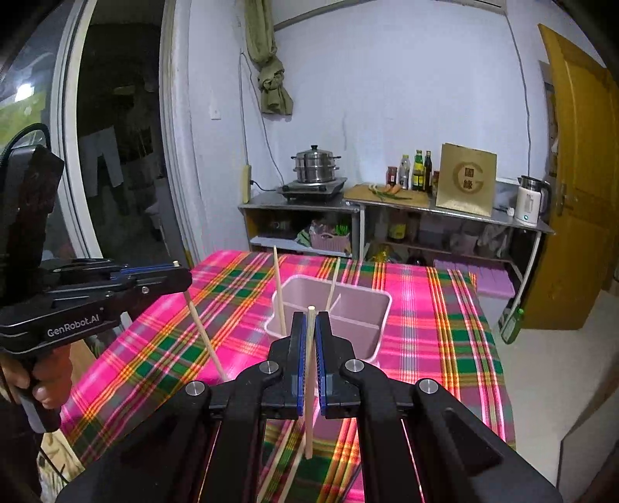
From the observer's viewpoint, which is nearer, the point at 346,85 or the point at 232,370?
the point at 232,370

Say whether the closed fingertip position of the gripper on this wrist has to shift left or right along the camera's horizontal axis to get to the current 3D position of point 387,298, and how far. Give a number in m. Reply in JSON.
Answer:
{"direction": "right", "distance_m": 0.101}

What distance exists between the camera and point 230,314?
19.14 inches

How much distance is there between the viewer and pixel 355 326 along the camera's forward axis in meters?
0.279

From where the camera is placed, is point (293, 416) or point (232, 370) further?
point (232, 370)

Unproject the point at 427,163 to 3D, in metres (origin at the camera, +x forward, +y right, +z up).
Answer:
(1.249, 0.737, 0.593)

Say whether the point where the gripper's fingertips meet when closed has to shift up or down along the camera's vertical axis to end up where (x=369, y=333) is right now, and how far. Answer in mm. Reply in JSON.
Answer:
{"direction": "down", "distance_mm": 54}

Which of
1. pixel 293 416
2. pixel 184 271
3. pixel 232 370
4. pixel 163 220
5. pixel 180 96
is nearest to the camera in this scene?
pixel 293 416

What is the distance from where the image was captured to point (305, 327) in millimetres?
109

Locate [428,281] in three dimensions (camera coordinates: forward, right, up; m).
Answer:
(0.539, 0.299, -0.054)

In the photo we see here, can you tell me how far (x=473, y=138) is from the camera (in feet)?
3.525

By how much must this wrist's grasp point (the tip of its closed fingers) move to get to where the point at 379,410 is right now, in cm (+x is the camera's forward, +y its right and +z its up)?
(-7.3, 2.0, -0.7)

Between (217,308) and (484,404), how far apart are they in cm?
55.5

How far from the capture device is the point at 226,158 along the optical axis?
4.018 feet

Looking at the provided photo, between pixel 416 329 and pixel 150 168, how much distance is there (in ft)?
10.561

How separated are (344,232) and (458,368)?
102.4 cm

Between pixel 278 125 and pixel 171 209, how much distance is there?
1.045 meters

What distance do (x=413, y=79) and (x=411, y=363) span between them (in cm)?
156.5

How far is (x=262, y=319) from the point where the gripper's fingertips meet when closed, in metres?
0.365

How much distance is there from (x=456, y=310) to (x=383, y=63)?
59.69 inches

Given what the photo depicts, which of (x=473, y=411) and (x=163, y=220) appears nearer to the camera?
(x=473, y=411)

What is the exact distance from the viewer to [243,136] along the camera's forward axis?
129.3 cm

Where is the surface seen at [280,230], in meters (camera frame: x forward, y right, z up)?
(1.515, -0.175, 0.188)

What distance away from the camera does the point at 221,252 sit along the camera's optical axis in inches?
30.21

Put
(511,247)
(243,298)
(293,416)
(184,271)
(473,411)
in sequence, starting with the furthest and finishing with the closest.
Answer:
(511,247) > (243,298) > (473,411) > (184,271) > (293,416)

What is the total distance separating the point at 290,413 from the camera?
6.6cm

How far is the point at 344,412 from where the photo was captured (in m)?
0.065
